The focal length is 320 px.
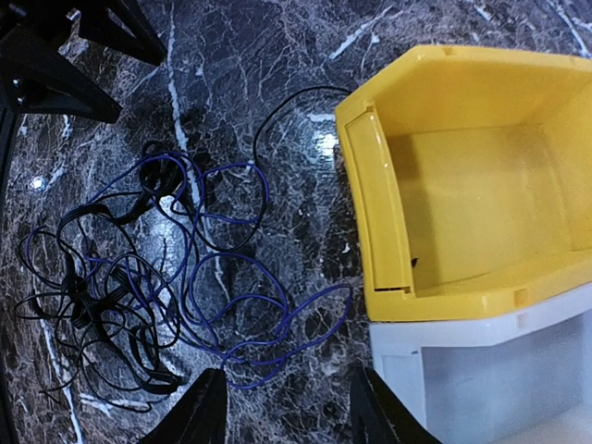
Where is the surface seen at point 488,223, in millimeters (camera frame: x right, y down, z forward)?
(130, 1, 177)

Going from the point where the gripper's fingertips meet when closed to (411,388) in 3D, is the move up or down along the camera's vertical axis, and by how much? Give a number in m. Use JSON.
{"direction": "down", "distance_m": 0.027}

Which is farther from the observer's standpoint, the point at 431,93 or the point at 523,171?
the point at 523,171

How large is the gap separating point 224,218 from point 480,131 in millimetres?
186

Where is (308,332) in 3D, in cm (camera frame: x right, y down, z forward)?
(1.3, 6.5, 18.0)

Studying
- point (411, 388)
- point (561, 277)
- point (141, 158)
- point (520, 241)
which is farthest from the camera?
point (141, 158)

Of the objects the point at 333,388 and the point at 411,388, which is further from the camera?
the point at 333,388

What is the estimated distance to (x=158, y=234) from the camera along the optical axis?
0.661 feet

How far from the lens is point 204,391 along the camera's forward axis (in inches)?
3.05

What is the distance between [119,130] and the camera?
221 millimetres

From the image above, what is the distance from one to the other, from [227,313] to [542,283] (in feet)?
0.56

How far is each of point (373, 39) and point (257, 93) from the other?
102 mm

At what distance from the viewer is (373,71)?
207mm

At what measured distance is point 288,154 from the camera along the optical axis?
0.662ft

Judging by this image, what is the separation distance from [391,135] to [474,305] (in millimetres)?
125

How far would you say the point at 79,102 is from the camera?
0.467ft

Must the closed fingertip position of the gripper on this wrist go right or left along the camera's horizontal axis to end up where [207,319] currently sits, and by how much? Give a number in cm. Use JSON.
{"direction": "left", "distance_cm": 5.0}

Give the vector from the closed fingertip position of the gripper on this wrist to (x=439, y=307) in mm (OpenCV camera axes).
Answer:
(62, -17, 24)

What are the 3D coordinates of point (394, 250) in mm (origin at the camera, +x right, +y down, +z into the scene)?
(50, 13, 143)

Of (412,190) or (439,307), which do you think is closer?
(439,307)

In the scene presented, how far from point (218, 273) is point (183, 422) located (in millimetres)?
132

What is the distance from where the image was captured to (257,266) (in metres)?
0.19

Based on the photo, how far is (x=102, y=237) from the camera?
20.6 cm

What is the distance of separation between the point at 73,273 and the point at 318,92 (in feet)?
0.72

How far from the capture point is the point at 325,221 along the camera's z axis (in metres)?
0.19

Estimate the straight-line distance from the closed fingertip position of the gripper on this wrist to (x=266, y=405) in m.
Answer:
0.10

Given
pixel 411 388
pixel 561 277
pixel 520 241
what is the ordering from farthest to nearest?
pixel 520 241 → pixel 411 388 → pixel 561 277
